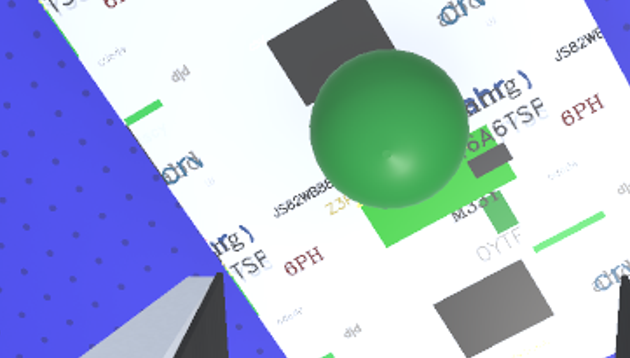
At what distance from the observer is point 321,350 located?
0.275m

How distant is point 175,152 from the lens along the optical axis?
0.257 meters

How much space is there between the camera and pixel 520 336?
26.6 centimetres

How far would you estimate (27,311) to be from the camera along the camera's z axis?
0.305 m

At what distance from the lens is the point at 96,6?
0.245 m

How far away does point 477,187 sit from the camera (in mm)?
250

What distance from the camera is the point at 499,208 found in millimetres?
252

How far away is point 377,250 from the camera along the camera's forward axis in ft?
0.856
